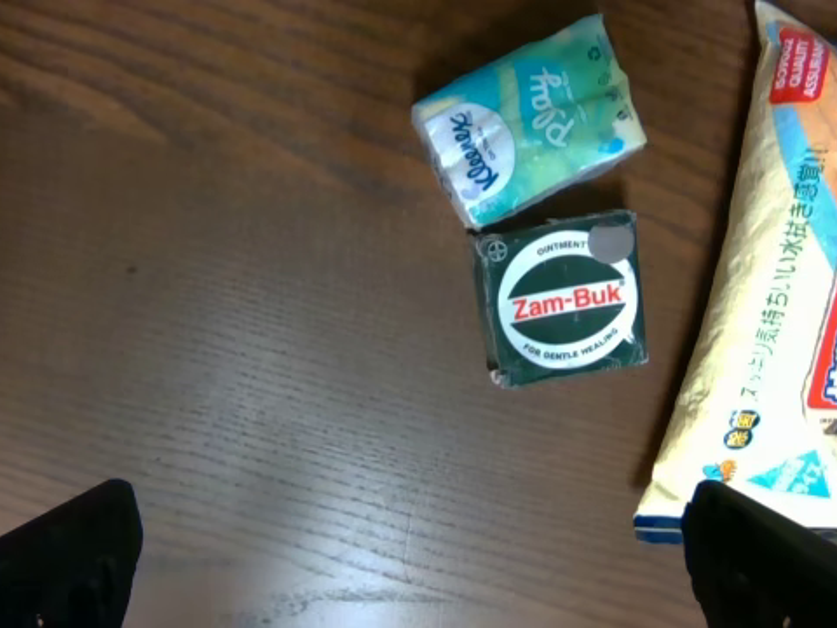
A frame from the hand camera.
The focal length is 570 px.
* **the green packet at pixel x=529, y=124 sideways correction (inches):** right: 1.7
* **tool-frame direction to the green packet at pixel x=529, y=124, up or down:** up
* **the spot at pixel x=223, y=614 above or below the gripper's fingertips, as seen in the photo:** below
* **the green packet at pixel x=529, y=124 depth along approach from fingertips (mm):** 142
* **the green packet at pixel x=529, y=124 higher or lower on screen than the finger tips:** higher
